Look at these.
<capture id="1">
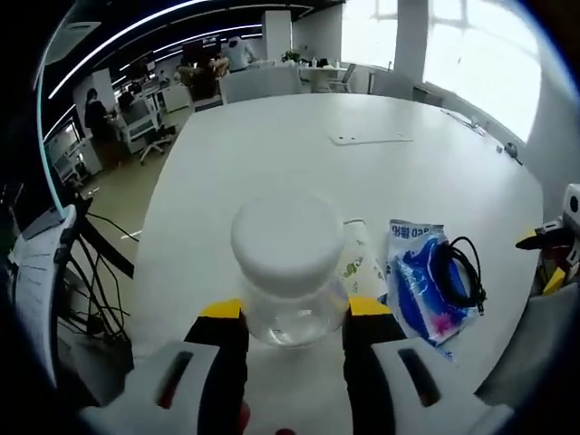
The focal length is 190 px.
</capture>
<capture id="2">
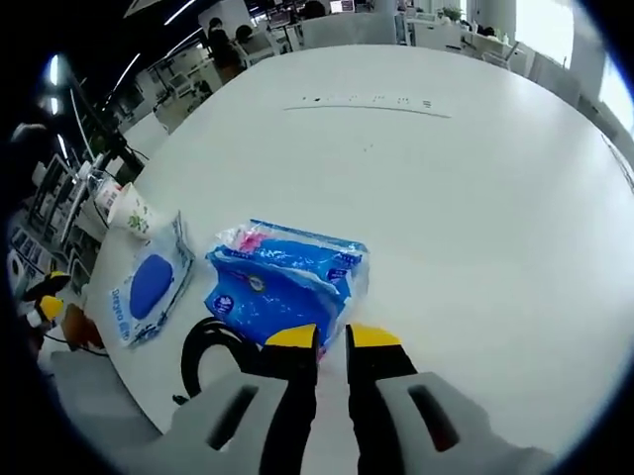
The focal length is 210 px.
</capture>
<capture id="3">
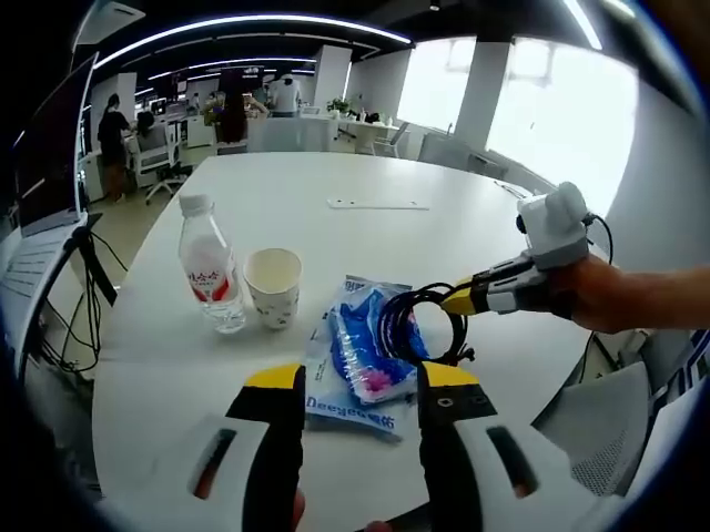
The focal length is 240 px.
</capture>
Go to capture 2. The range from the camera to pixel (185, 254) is 18.8 cm.
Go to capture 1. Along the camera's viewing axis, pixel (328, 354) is 15.7 cm out.
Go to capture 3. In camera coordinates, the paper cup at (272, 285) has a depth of 25.0 cm.
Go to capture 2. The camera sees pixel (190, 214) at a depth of 25.0 cm.
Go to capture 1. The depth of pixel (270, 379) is 13.9 cm.
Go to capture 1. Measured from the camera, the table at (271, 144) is 44.5 cm away.
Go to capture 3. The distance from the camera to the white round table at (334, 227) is 47.8 cm.
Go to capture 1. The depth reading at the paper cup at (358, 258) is 16.6 cm.
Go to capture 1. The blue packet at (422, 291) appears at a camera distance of 17.4 cm.
